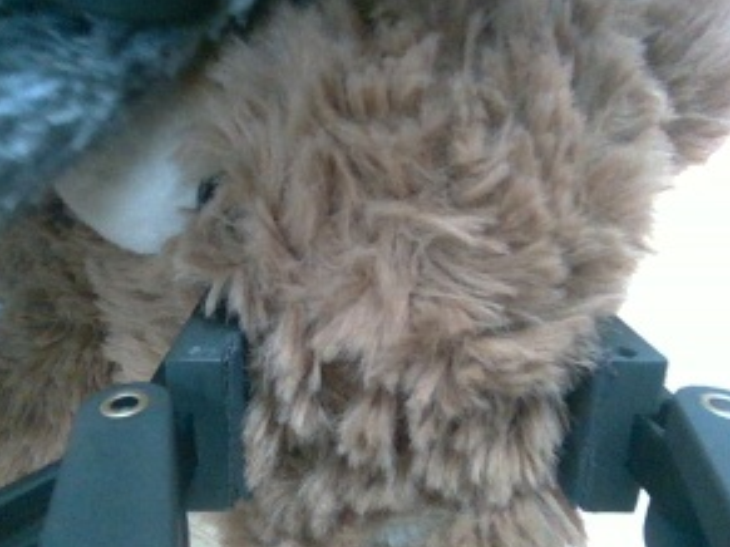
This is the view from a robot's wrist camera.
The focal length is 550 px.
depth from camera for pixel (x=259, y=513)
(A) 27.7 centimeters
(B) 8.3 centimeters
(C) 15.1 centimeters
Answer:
B
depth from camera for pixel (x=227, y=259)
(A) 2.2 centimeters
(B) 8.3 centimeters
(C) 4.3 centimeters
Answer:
B
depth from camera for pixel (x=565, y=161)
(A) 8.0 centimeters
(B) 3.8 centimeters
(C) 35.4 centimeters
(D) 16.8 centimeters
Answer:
A
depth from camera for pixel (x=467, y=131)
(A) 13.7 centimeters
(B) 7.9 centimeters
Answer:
B
